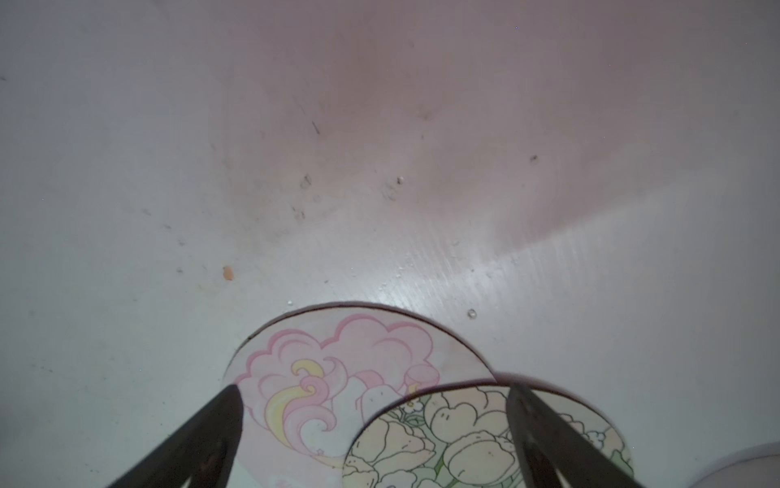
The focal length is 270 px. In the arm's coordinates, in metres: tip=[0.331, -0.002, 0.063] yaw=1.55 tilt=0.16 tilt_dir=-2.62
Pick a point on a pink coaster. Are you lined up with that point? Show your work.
Pink coaster: at (337, 358)
Spot straight below the gripper: (390, 315)
Gap right in the image ≈ -0.029 m
Gap up in the image ≈ -0.029 m
Image right, in the arm's axes = (cos(yaw), sin(yaw)) = (cos(1.55), sin(1.55)) = (0.021, 1.000)
Image up, in the arm's axes = (-sin(yaw), cos(yaw)) = (-1.000, 0.021)
Move = gap right × image right + gap up × image up = -0.029 × (0.021, 1.000) + (-0.029) × (-1.000, 0.021) = (0.028, -0.030) m
Goal = tip + move = (0.331, -0.002) + (0.028, -0.030) = (0.359, -0.032) m
Distance to move = √(0.028² + (-0.030)²) = 0.041 m
Lined up (within 0.02 m)? 0.041 ≥ 0.02, so no
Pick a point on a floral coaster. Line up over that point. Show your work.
Floral coaster: at (443, 435)
Spot straight below the gripper: (390, 315)
Gap right in the image ≈ 0.034 m
Gap up in the image ≈ -0.078 m
Image right, in the arm's axes = (cos(yaw), sin(yaw)) = (cos(1.55), sin(1.55)) = (0.021, 1.000)
Image up, in the arm's axes = (-sin(yaw), cos(yaw)) = (-1.000, 0.021)
Move = gap right × image right + gap up × image up = 0.034 × (0.021, 1.000) + (-0.078) × (-1.000, 0.021) = (0.079, 0.032) m
Goal = tip + move = (0.331, -0.002) + (0.079, 0.032) = (0.410, 0.030) m
Distance to move = √(0.079² + 0.032²) = 0.085 m
Lined up already (within 0.02 m)? 0.085 ≥ 0.02, so no
